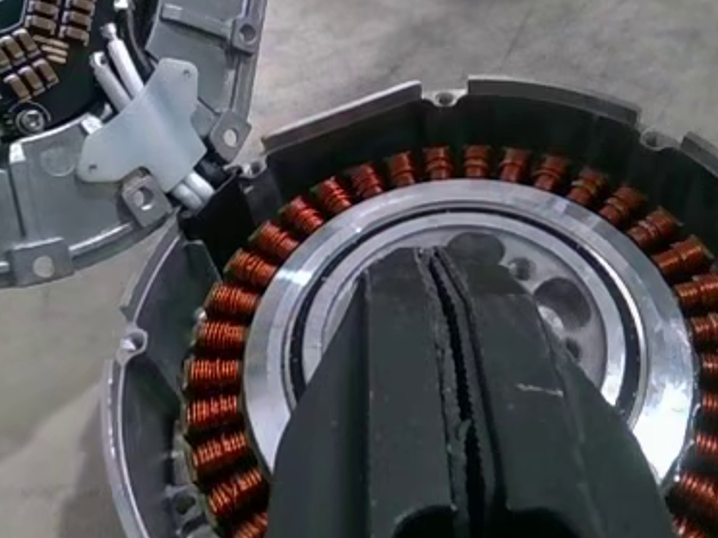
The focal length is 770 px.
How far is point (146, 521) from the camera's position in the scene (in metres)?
0.09

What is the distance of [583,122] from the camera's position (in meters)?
0.12

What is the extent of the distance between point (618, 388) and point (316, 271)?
1.77 inches

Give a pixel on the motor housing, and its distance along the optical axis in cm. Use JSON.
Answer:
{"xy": [635, 364], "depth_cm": 10.1}

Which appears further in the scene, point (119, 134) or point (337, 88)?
point (337, 88)

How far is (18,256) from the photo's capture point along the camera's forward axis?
0.337 feet

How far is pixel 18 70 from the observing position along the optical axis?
107 mm

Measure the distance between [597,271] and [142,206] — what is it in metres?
0.07

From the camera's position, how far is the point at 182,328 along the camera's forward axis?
0.12m

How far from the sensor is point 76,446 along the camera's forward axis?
129 mm

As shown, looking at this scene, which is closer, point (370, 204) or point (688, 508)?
point (688, 508)

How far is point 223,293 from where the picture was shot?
117 mm

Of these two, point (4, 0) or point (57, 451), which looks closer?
point (4, 0)

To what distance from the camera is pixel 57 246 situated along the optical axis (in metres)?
0.11

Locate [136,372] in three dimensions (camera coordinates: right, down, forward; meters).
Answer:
(-0.031, 0.014, 0.107)

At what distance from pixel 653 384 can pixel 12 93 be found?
0.10 meters

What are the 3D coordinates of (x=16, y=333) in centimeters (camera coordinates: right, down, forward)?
(-6.5, 1.2, 14.4)
